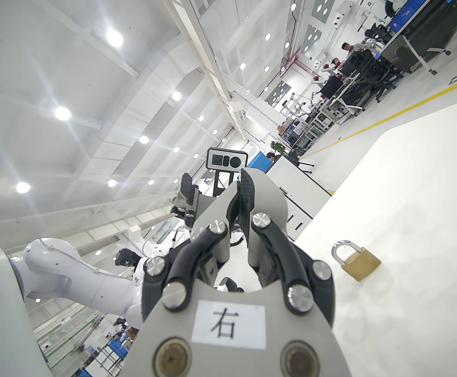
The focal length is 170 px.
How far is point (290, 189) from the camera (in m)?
2.009
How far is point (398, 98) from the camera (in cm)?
250.1
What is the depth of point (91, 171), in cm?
380.2
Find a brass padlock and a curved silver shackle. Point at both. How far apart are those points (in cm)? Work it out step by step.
Brass padlock: at (362, 262), depth ≈ 23.1 cm
Curved silver shackle: at (341, 242), depth ≈ 24.5 cm
Gap in the image plane ≈ 3.4 cm
Depth gap = 24.5 - 23.1 = 1.4 cm
Total distance = √(gap in the image plane² + depth gap²) = √(3.4² + 1.4²) = 3.7 cm
